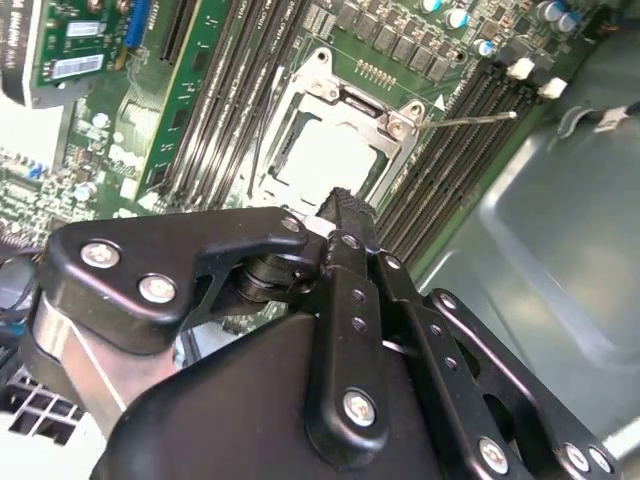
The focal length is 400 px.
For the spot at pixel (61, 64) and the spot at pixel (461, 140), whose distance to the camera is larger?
The spot at pixel (461, 140)
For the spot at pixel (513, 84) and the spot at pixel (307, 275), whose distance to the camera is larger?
The spot at pixel (513, 84)
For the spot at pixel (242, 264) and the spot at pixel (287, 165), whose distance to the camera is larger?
The spot at pixel (287, 165)
